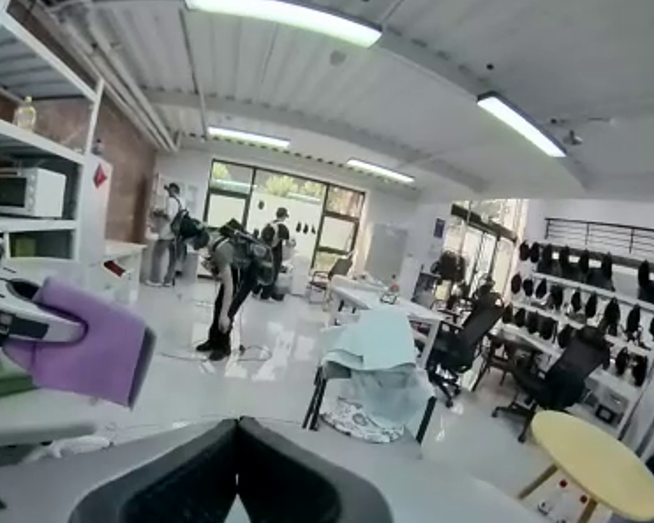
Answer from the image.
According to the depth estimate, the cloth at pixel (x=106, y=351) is 0.20 meters from the camera.
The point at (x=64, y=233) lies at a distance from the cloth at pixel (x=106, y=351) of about 1.69 meters.
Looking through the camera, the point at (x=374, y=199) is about 5.24 meters away.
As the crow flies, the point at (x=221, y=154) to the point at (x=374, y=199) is 2.93 meters.
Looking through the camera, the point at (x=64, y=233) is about 1.13 meters away.
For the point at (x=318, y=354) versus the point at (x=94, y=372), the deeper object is the point at (x=318, y=354).
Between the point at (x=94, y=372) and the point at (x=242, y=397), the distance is 1.69 meters.
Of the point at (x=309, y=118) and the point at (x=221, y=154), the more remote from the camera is the point at (x=221, y=154).
